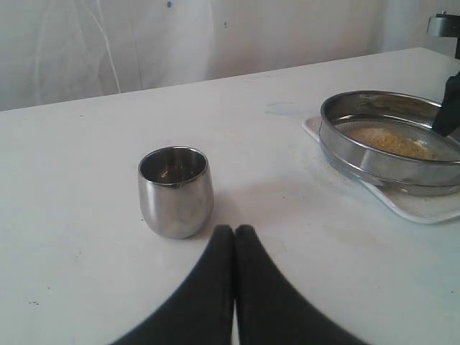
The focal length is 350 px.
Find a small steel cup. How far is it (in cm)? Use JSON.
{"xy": [176, 194], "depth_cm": 31.5}
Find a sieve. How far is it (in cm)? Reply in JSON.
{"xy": [405, 115], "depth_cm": 54.6}
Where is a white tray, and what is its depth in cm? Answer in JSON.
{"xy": [425, 210], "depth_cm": 38.9}
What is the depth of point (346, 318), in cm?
27.5
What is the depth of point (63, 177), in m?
0.45
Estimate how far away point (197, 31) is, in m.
0.74
